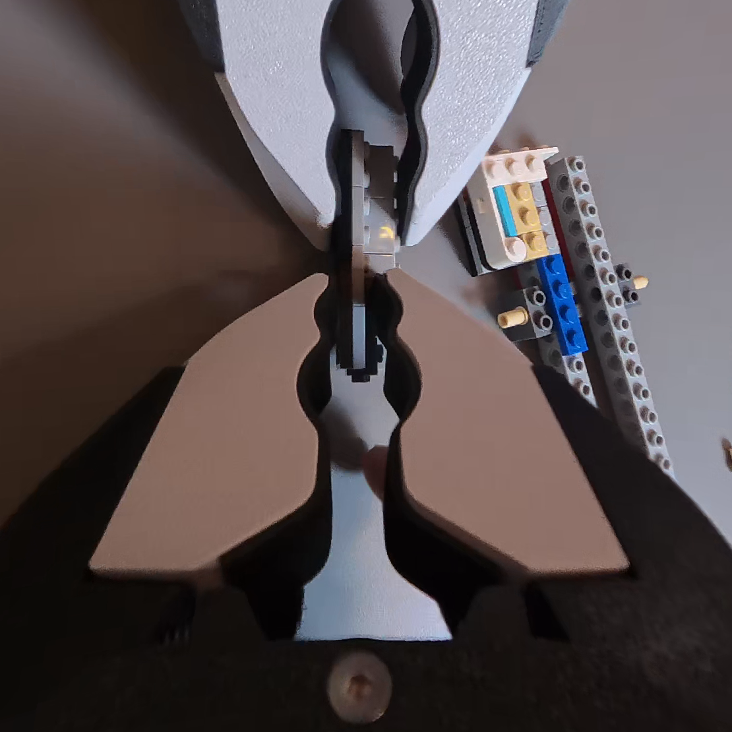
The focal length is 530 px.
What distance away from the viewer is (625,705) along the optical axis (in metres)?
0.05

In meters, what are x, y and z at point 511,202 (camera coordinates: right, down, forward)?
(0.044, -0.051, 0.159)

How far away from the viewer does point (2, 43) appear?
12.5cm

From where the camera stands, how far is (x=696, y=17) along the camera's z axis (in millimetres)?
228

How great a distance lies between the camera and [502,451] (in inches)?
3.18

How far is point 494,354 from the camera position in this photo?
0.326ft

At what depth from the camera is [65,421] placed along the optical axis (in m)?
0.13

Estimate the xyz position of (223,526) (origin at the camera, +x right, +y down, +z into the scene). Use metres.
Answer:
(-0.018, 0.020, 0.070)

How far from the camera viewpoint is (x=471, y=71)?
0.11m

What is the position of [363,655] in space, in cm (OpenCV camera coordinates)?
(0.0, 2.8, 5.5)

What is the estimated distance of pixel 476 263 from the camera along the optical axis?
170mm

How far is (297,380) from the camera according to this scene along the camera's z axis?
9.3 centimetres
